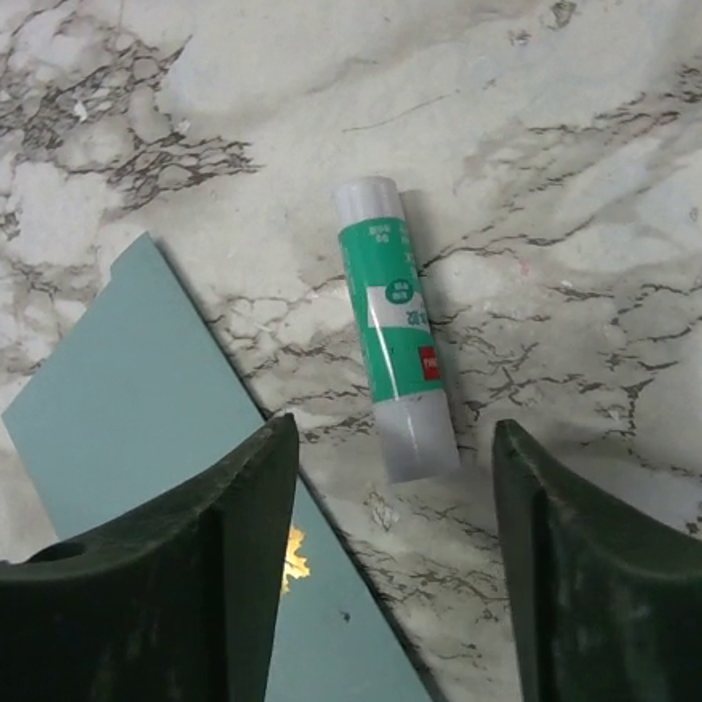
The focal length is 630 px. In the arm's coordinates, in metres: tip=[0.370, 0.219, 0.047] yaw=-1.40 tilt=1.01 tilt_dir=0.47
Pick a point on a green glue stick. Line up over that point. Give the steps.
Green glue stick: at (402, 358)
Where the gripper would land: (419, 434)
Offset right in the picture: about -0.004 m
Offset up in the picture: about 0.020 m
Picture right, in the arm's axes = (cos(yaw), sin(yaw)) = (cos(-1.40), sin(-1.40)) = (0.170, -0.985)
Picture up, in the arm's axes = (-sin(yaw), cos(yaw)) = (0.985, 0.170)
Move = offset right * picture right + offset up * picture up = -0.004 * (0.170, -0.985) + 0.020 * (0.985, 0.170) = (0.019, 0.007) m
Goal = tip + move = (0.370, 0.219) + (0.019, 0.007) = (0.389, 0.226) m
Distance to move = sqrt(0.019^2 + 0.007^2) = 0.02025 m
Lined up already (within 0.02 m)? 0.02025 >= 0.02, so no
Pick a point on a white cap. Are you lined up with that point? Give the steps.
White cap: at (362, 199)
Where the gripper would land: (419, 434)
Offset right in the picture: about -0.014 m
Offset up in the picture: about 0.063 m
Picture right, in the arm's axes = (cos(yaw), sin(yaw)) = (cos(-1.40), sin(-1.40)) = (0.170, -0.985)
Picture up, in the arm's axes = (-sin(yaw), cos(yaw)) = (0.985, 0.170)
Move = offset right * picture right + offset up * picture up = -0.014 * (0.170, -0.985) + 0.063 * (0.985, 0.170) = (0.060, 0.025) m
Goal = tip + move = (0.370, 0.219) + (0.060, 0.025) = (0.430, 0.244) m
Distance to move = sqrt(0.060^2 + 0.025^2) = 0.065 m
Lined up (within 0.02 m)? 0.065 >= 0.02, so no
